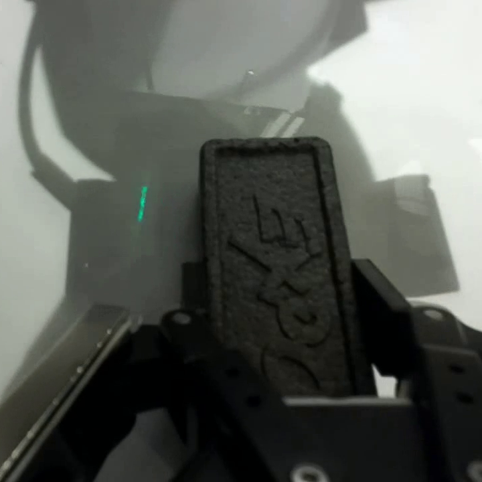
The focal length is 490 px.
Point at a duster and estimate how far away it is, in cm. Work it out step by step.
Position in the image: (272, 207)
Opposite edges: (207, 282), (349, 256)
Size in pixels = √((349 − 207)² + (282 − 256)²) = 144 px
Physical size ≈ 4.3 cm
Distance = focal length × physical size / size in pixels = 490 × 4.3 / 144 = 14.6 cm
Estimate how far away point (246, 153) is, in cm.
16.3
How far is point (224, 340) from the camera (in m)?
0.137
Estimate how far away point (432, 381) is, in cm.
9.3
